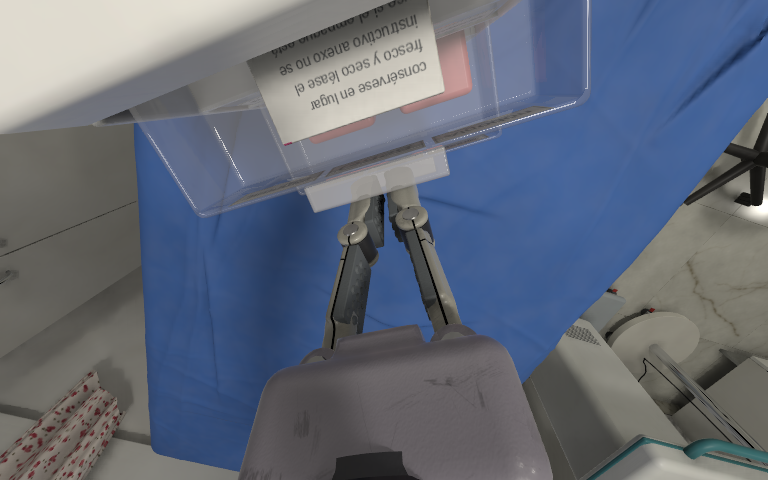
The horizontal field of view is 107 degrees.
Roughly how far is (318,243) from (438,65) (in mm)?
353

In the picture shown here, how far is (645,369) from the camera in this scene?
1.51 m

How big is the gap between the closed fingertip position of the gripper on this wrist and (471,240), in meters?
0.31

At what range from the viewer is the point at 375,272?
0.45m

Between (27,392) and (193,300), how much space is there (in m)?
0.95

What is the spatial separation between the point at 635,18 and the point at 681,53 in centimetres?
6.5

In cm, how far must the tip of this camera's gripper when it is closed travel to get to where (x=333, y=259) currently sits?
32.7

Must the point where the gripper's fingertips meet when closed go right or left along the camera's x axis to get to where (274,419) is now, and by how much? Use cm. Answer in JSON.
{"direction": "left", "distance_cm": 2.2}

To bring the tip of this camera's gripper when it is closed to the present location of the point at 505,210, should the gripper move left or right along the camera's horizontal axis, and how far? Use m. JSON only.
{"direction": "right", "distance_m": 0.165}

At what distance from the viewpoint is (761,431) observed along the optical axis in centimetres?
131.0

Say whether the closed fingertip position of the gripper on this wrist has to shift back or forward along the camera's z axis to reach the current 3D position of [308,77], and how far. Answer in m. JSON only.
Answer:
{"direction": "back", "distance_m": 0.019}

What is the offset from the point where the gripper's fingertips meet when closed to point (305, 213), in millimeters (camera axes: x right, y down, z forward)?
(-113, -22, 281)

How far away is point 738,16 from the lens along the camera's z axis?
11.01 inches

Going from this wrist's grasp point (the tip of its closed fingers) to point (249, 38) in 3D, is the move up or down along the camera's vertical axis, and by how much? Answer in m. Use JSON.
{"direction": "up", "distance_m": 0.031}

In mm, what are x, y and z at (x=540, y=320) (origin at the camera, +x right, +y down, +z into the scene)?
(259, 133, 474)

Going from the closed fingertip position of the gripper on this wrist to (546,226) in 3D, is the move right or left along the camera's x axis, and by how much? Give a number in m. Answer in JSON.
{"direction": "right", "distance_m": 0.226}

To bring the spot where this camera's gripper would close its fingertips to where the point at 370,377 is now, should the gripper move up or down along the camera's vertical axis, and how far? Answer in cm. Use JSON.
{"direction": "down", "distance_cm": 4.3}

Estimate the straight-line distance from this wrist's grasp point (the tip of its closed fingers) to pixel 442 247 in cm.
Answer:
30.9

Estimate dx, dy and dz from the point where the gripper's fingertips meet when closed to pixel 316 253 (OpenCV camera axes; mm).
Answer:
(-104, 37, 311)

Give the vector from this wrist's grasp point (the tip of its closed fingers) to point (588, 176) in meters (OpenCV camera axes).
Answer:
(0.259, -0.065, 0.235)
